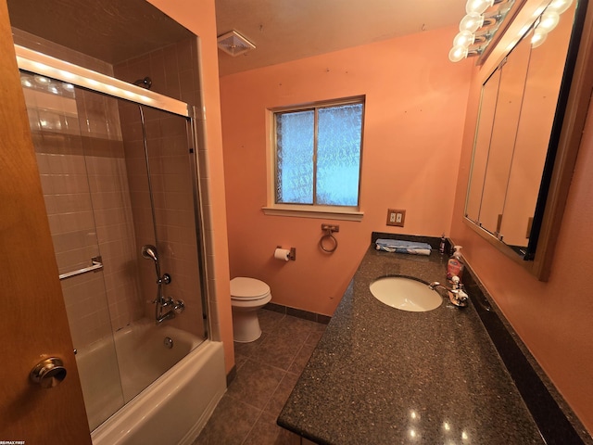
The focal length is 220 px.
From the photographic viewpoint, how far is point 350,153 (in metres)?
1.96

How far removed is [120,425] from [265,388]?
87cm

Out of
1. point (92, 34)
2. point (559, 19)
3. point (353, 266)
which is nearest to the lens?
point (559, 19)

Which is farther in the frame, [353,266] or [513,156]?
[353,266]

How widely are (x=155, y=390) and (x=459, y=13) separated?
268cm

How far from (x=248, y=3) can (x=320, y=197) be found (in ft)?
4.69

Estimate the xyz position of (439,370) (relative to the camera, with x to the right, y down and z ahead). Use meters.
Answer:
(0.42, 0.44, 0.66)

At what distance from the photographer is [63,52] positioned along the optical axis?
4.40 ft

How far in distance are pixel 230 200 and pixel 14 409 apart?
204cm

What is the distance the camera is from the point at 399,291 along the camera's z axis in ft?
4.34

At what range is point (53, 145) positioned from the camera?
1.30m

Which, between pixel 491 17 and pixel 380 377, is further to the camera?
pixel 491 17

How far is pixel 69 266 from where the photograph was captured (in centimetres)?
138

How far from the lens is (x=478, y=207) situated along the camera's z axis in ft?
3.63

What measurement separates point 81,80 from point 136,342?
161 centimetres

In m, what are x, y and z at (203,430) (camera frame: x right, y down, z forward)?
(-0.53, 1.18, 1.27)

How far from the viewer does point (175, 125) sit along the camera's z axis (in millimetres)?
1291

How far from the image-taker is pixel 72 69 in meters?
0.80

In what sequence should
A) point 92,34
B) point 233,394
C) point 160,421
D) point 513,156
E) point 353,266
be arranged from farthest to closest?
1. point 353,266
2. point 233,394
3. point 92,34
4. point 160,421
5. point 513,156

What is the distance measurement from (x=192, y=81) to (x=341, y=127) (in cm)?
123

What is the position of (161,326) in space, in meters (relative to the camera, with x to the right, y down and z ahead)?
(-0.95, 0.74, 1.59)

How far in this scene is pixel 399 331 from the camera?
833mm

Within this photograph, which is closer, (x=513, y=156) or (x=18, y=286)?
(x=18, y=286)
